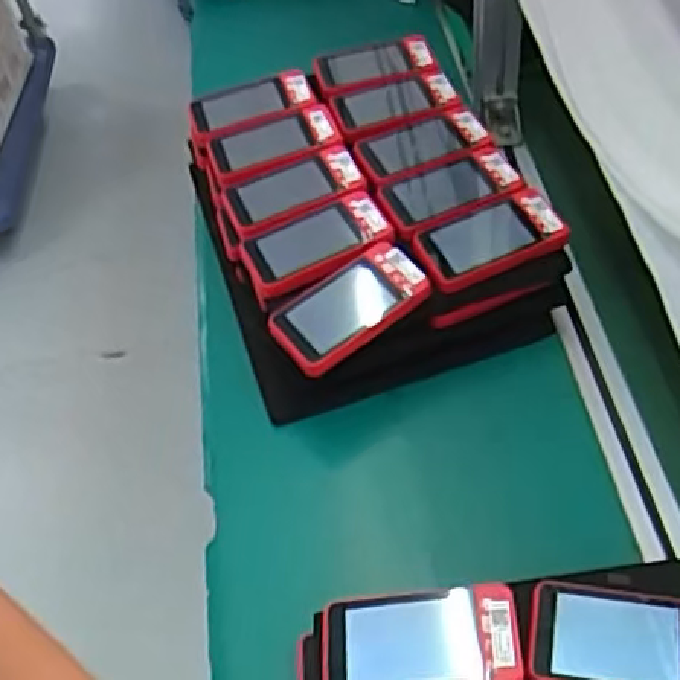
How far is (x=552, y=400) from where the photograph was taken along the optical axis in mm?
733

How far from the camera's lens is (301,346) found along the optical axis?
0.68m

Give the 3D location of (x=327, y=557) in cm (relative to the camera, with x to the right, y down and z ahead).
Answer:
(-0.9, 16.2, 68.4)

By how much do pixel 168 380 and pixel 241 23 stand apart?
0.76 meters

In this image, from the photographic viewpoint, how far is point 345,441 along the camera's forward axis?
0.73 meters

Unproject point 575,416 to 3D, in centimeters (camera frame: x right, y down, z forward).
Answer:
(19.3, 6.3, 72.3)

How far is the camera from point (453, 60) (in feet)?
3.57

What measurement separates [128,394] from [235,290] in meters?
1.02

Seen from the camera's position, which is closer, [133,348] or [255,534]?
[255,534]

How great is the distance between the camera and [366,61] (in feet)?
3.07

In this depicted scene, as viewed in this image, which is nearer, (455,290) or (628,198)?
(628,198)

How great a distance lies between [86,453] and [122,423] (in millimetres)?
101

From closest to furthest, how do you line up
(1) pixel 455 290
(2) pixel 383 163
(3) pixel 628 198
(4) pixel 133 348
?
(3) pixel 628 198 → (1) pixel 455 290 → (2) pixel 383 163 → (4) pixel 133 348

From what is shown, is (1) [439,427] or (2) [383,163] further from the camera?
(2) [383,163]

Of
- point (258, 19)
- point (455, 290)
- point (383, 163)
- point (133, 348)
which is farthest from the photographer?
point (133, 348)

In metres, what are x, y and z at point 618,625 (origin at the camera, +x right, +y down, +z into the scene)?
(0.170, 0.174, 0.545)

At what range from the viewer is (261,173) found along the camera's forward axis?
806 mm

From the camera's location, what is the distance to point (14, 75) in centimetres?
204.7

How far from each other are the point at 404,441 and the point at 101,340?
1187mm

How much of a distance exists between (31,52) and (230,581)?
1815mm

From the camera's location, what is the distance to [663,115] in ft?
2.31

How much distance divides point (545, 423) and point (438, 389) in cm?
9.3

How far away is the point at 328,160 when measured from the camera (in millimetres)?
797
